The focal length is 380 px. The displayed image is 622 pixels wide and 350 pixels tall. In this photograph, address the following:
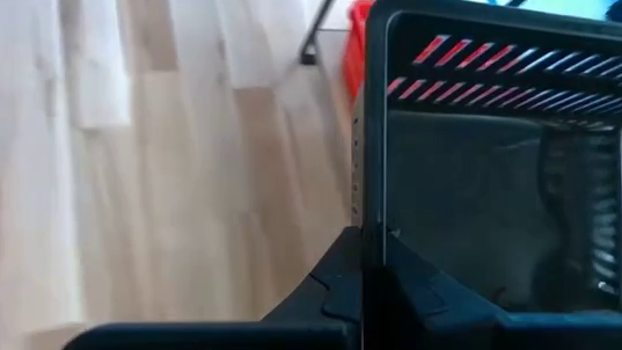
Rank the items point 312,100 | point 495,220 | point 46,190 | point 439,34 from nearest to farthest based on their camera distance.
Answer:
point 439,34
point 495,220
point 46,190
point 312,100

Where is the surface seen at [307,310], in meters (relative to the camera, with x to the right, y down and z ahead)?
(0.000, 0.022, 0.061)

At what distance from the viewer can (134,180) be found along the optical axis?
0.999 feet

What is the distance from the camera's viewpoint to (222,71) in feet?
1.182

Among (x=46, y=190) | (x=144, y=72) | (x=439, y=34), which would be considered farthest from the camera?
(x=144, y=72)

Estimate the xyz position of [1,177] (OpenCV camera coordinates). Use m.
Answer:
(-0.220, 0.002, 0.277)

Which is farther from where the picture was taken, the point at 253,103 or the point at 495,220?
the point at 253,103

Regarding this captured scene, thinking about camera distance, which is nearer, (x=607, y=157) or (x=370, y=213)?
(x=370, y=213)

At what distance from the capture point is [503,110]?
177 millimetres

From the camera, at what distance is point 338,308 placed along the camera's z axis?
0.200ft

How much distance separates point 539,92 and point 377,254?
120mm

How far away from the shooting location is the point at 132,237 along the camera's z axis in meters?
0.291

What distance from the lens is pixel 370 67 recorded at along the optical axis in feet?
0.310

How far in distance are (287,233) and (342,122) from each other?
0.424ft

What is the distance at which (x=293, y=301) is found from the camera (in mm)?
64

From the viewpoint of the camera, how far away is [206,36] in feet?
1.201

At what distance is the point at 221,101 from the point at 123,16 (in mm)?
114

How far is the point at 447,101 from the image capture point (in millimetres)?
166

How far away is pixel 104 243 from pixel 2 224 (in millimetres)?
65

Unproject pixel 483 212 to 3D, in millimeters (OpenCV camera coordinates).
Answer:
(83, 18, 176)

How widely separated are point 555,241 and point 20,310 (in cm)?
32.8

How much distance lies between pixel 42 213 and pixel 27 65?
0.122 meters

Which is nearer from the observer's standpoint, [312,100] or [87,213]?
[87,213]
